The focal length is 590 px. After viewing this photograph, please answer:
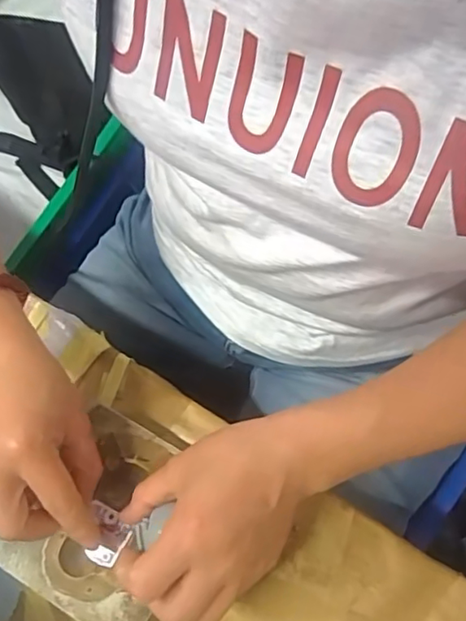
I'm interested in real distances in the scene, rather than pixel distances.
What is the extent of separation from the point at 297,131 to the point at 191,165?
0.06m

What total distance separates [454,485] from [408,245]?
336mm

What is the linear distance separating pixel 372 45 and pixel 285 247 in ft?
0.46

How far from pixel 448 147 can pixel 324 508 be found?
9.24 inches

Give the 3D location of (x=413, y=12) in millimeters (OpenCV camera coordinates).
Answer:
(49, -79, 179)

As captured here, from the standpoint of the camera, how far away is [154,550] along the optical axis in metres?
0.27

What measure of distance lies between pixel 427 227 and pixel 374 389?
10.5 centimetres

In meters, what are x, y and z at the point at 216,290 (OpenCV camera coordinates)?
(-0.012, -0.011, 0.427)

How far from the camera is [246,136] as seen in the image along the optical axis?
0.767 ft

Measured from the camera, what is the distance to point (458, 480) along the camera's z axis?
495 mm

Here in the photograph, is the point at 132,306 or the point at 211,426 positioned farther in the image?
the point at 132,306

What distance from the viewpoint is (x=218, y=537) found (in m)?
0.27

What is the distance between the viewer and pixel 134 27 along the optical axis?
23.0 centimetres

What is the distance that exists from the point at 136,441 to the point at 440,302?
201 millimetres

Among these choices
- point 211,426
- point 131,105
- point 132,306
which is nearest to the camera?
point 131,105

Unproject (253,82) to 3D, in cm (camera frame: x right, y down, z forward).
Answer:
(0.6, -7.7, 22.3)

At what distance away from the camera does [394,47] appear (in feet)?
0.63

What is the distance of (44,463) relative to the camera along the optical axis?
27.9 centimetres

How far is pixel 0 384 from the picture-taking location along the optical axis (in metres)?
0.29

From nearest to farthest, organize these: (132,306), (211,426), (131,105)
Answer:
1. (131,105)
2. (211,426)
3. (132,306)

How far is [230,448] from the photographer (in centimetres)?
28.9
